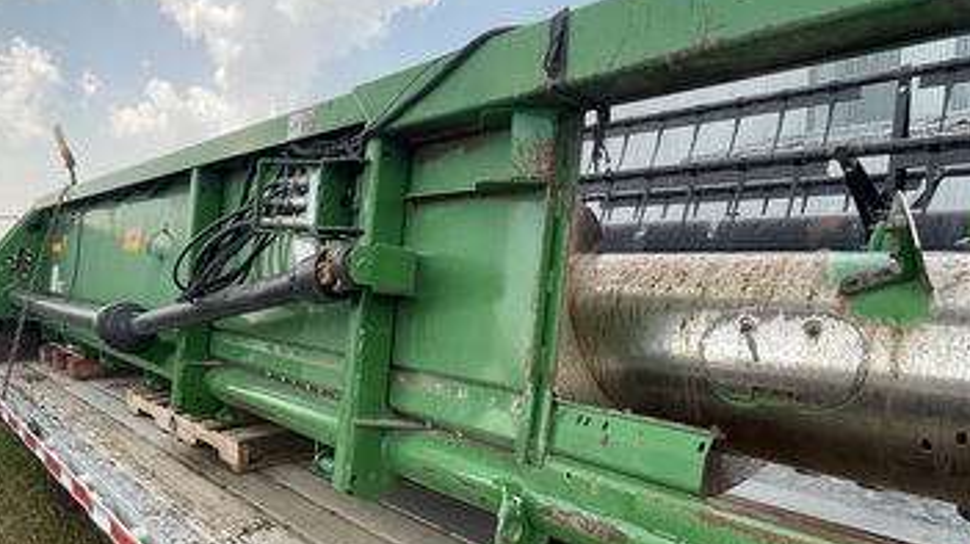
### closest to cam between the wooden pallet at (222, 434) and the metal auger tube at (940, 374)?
It looks like the metal auger tube is nearer.

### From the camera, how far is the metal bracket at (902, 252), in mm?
That's 1421 mm.

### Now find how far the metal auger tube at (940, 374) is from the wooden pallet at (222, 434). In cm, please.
It comes to 232 cm.

